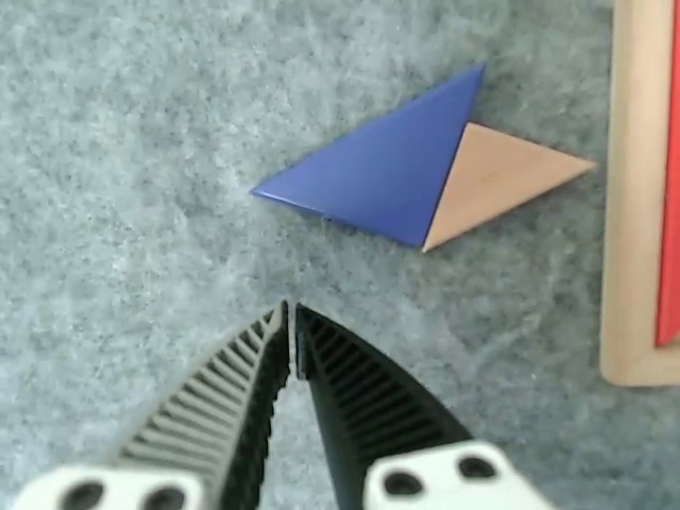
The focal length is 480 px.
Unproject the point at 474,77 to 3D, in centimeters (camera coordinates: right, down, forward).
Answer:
(3.3, -3.9, 11.0)

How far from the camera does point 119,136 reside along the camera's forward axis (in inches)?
4.72

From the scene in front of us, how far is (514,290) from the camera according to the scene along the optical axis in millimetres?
124

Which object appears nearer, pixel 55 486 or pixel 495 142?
pixel 55 486

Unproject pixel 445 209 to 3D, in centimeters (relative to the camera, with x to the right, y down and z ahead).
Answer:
(2.7, -0.9, 11.3)

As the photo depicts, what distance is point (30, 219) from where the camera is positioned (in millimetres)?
126

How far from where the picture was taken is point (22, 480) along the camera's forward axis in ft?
0.45

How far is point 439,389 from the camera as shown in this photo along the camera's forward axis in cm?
13.0

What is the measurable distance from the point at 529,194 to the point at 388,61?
1.79 inches

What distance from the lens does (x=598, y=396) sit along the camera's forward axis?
0.423ft

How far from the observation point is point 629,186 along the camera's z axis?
11.2cm

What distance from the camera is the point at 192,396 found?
91mm

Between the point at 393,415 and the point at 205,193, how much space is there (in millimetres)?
70

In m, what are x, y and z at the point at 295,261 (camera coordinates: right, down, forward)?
(-0.009, 0.003, 0.124)

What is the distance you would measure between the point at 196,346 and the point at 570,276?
98 millimetres

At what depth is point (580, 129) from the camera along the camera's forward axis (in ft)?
0.38

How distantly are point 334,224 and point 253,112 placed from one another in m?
0.03

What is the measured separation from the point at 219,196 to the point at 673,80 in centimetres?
10.8

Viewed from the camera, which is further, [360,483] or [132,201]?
[132,201]

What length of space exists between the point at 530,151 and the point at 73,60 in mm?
110
